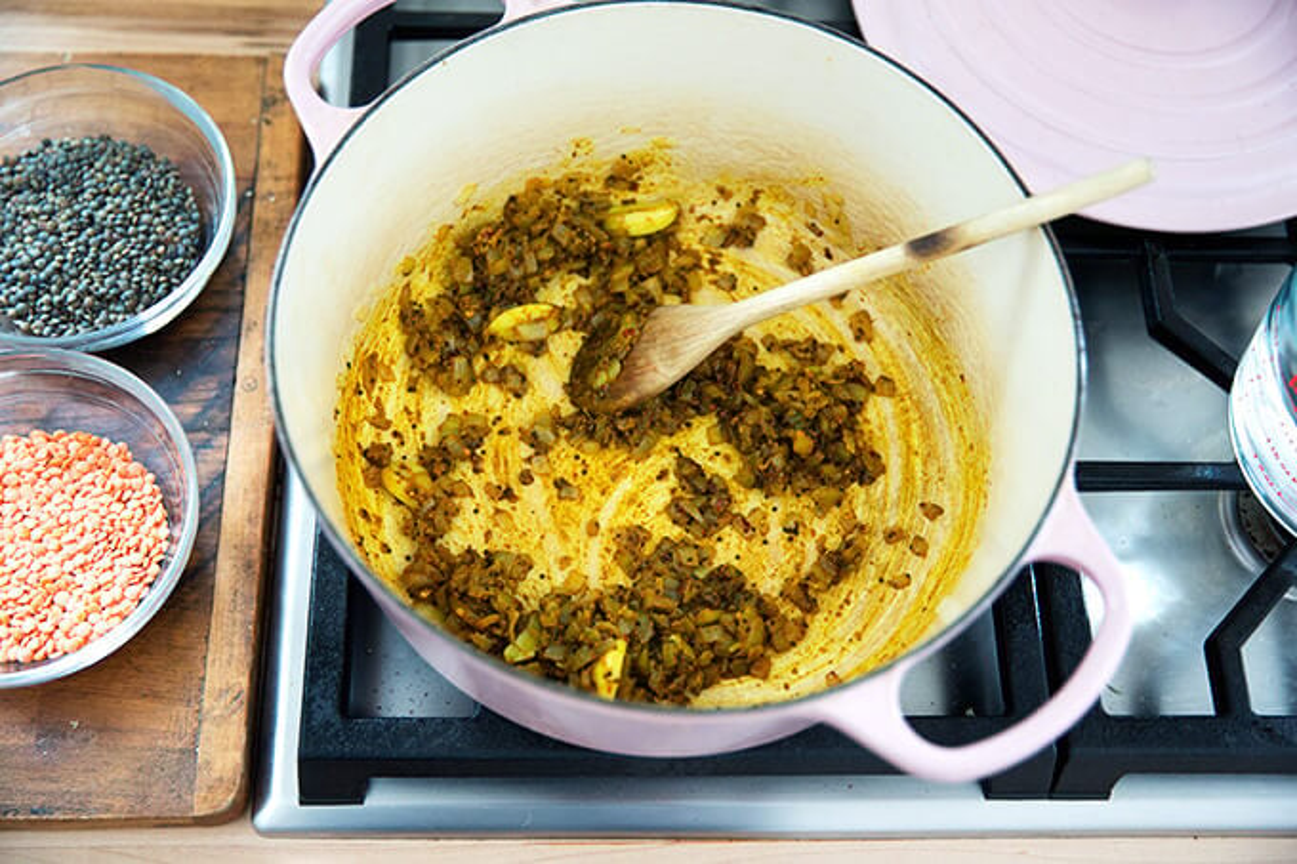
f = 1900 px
From the camera, how far is the spot at pixel column 813, row 639?
A: 0.63 m
B: 1.06 m
=> A
Which of the two, the dutch oven side handle located at column 1042, row 723 or the spot at pixel column 378, row 636, is further from the camera?
A: the spot at pixel column 378, row 636
B: the dutch oven side handle located at column 1042, row 723
=> A
Estimate the camera's range to the wooden spoon located at column 718, row 325.
A: 0.63 m
B: 0.39 m
=> A
Report the depth value at the wooden spoon handle located at column 945, row 243.
A: 1.70 m
B: 0.33 m
C: 0.57 m
D: 0.99 m
=> C
need distance the wooden spoon handle located at column 945, row 243 to the wooden spoon located at column 718, row 325
A: 0.09 m
B: 0.15 m
=> A
How far off is the spot at pixel column 718, row 458 from whoever took this picture?
A: 0.67 m
B: 0.15 m
C: 0.07 m
D: 0.31 m
=> A
From where this photo was taken, how far away is the spot at pixel column 384, row 283?
A: 3.12 m
B: 0.65 m
C: 6.84 m
D: 1.42 m
=> B
